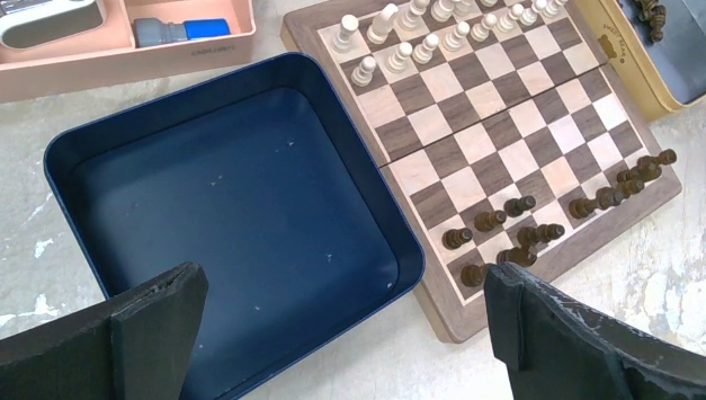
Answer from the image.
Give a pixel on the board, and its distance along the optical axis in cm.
(523, 108), 41.7 centimetres
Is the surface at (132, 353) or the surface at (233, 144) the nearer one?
The closer one is the surface at (132, 353).
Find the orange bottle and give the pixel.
I can't spot any orange bottle.
